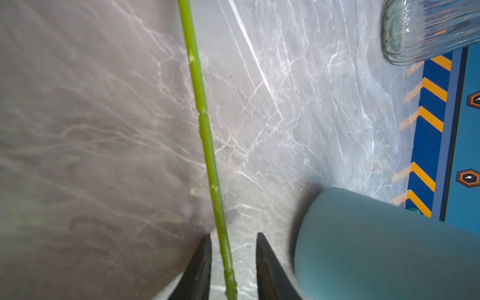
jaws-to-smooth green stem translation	left 6mm; up 9mm; forward 5mm
